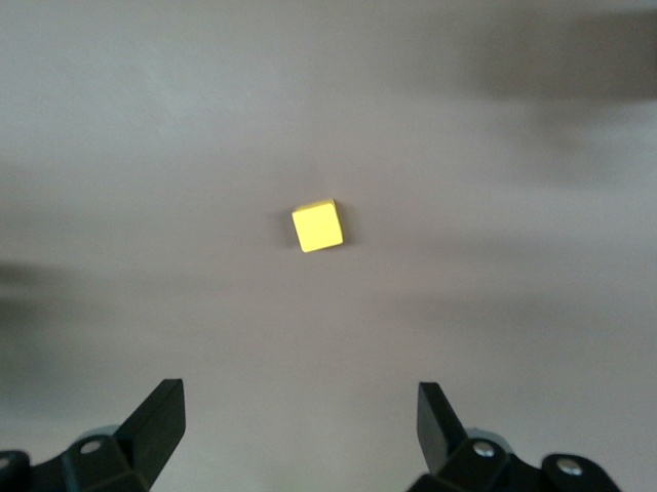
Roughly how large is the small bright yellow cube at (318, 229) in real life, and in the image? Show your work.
Actual size ≈ 5.2 cm
Edges: (312, 204), (323, 247)
Size in pixels = √((323 - 312)² + (247 - 204)²) = 44 px
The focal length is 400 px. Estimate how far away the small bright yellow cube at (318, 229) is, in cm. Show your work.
Distance from the camera = focal length × actual size / size in pixels = 400 × 5.2 / 44 = 47.3 cm
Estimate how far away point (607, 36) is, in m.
0.452
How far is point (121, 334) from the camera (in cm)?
56.7
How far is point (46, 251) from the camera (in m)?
0.541
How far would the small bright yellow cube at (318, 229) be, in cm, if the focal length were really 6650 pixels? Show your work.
Distance from the camera = focal length × actual size / size in pixels = 6650 × 5.2 / 44 = 785.9 cm
